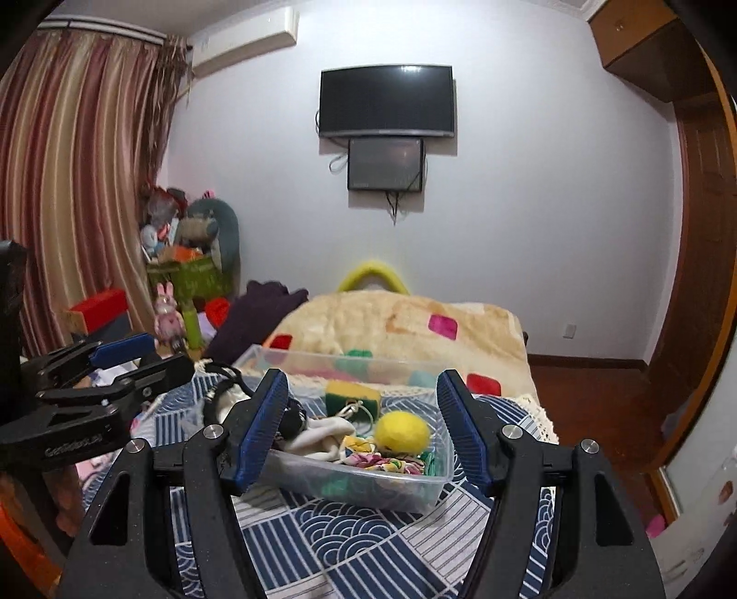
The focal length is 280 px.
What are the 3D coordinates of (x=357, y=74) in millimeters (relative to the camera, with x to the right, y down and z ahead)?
(-19, -1248, 1163)

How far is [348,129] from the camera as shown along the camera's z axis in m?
1.297

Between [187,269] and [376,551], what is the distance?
1.610m

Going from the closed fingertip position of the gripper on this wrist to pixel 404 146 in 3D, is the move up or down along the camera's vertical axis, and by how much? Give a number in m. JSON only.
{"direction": "up", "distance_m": 0.837}

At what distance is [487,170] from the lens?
1.265 m

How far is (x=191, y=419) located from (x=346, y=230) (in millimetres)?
1444

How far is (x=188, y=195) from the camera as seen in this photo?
1.697m

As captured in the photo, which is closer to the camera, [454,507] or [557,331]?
[454,507]

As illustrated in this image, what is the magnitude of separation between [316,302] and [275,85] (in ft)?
4.803

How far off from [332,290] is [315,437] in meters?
1.514

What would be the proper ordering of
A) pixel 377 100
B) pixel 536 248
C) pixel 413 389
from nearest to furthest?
pixel 413 389 < pixel 377 100 < pixel 536 248

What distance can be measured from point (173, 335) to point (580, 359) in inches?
89.85

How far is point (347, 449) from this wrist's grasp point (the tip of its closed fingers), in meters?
0.112

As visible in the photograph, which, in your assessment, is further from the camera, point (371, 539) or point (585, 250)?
point (585, 250)

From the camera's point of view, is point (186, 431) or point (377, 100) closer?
point (186, 431)

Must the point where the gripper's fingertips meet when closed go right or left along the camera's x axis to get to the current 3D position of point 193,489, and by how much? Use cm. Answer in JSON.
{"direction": "left", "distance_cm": 4.0}

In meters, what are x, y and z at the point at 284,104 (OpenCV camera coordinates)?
(-0.458, -1.207, 1.356)

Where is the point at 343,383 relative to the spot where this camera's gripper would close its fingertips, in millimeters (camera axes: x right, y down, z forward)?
(-22, 58, 211)

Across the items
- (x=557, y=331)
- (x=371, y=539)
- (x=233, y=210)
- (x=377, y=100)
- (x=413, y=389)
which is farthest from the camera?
(x=233, y=210)

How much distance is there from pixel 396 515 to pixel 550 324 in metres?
1.685

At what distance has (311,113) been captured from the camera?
1352 mm

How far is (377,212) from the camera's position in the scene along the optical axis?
149.2 cm

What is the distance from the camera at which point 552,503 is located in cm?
17.7

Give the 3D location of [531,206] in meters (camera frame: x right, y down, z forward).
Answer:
(0.916, -0.536, 1.266)

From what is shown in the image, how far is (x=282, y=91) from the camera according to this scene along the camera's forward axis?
1.324 m

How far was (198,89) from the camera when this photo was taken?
4.545 ft

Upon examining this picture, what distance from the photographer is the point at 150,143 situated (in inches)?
53.44
